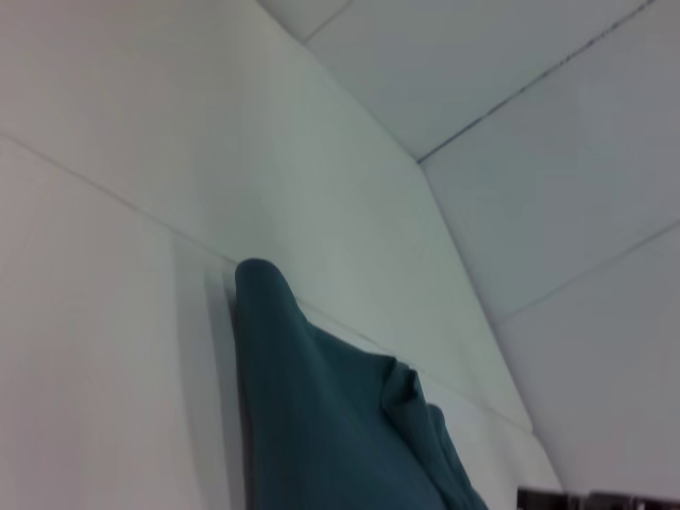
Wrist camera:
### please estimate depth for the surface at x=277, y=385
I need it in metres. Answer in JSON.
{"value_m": 0.403}

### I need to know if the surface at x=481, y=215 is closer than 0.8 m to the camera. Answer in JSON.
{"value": false}

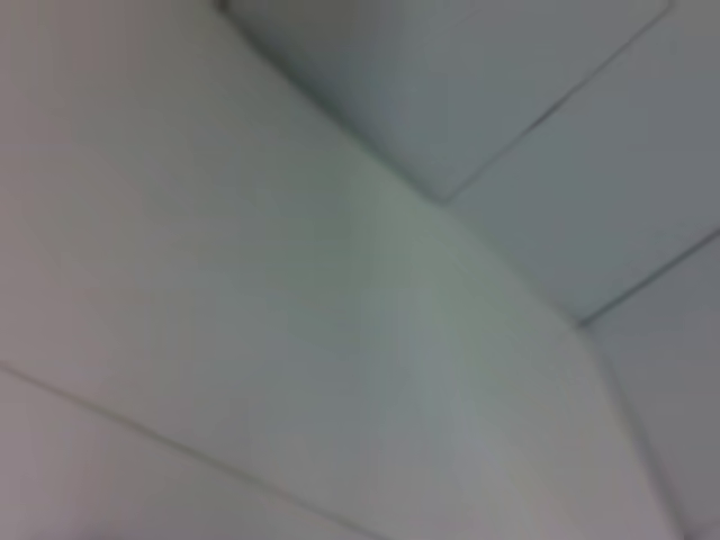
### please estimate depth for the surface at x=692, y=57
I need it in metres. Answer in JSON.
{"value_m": 0.889}

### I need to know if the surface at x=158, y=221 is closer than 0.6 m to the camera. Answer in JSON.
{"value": true}

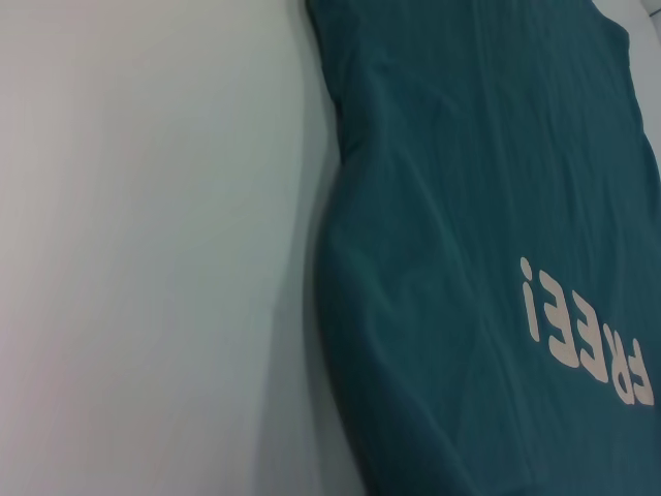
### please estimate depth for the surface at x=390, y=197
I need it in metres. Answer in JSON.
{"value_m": 0.257}

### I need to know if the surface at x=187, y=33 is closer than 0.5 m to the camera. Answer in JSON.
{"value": true}

